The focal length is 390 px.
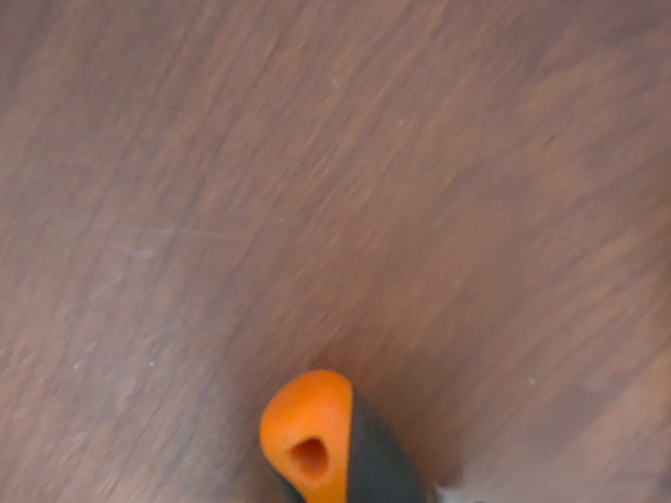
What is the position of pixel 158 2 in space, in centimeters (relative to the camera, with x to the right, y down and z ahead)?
(-3.5, -4.7, 9.2)

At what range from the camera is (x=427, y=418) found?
0.316ft

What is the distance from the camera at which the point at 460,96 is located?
0.294 feet

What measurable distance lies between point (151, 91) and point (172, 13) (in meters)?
0.01

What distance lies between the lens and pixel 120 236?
0.10 metres

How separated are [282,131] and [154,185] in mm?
30

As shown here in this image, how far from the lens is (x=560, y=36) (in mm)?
87

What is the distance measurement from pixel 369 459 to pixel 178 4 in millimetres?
95

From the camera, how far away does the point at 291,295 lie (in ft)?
0.31

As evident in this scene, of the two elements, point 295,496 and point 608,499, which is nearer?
point 295,496

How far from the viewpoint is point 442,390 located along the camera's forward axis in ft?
0.31

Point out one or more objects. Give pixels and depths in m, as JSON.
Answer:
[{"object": "small orange-and-black screwdriver", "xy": [354, 482], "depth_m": 0.070}]

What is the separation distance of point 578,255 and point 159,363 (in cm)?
10.6

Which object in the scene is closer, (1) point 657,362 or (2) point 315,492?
(2) point 315,492

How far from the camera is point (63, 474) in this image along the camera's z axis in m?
0.10

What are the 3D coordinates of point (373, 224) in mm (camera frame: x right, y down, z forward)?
(10, -6, 93)

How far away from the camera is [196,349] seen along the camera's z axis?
9.8cm
